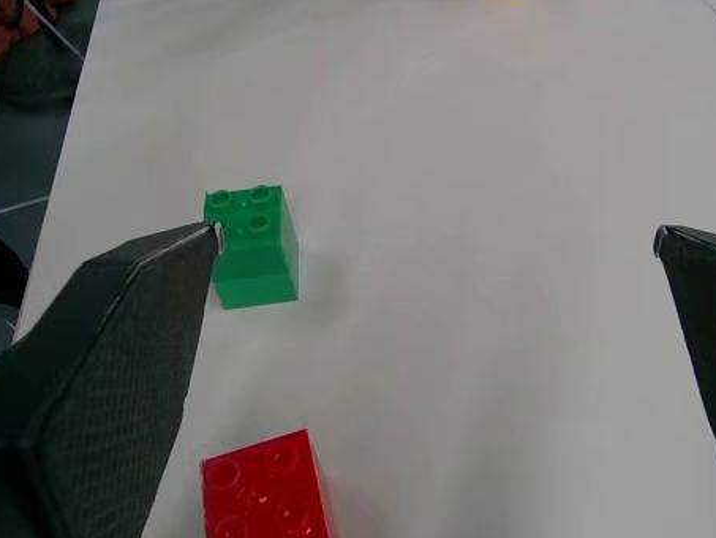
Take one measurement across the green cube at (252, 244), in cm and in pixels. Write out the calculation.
Real span ≈ 4.5 cm
Endpoints: (245, 190), (260, 304)
Span in pixels = sqrt((260 - 245)^2 + (304 - 190)^2) = 115 px
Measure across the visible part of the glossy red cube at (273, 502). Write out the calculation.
Real span ≈ 3.0 cm
Endpoints: (205, 508), (326, 498)
Span in pixels = sqrt((326 - 205)^2 + (508 - 498)^2) = 121 px
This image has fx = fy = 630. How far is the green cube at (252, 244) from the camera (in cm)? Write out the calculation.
Depth = focal length * real span / span in pixels = 630 * 4.5 / 115 = 24.7 cm
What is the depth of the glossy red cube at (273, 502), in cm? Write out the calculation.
Depth = focal length * real span / span in pixels = 630 * 3.0 / 121 = 15.6 cm
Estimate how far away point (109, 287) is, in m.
0.069
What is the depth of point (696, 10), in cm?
38.2
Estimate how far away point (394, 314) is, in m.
0.240
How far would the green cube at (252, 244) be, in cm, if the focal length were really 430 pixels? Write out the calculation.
Depth = focal length * real span / span in pixels = 430 * 4.5 / 115 = 16.8 cm
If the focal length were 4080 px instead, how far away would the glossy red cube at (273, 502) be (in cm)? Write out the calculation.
Depth = focal length * real span / span in pixels = 4080 * 3.0 / 121 = 101.2 cm
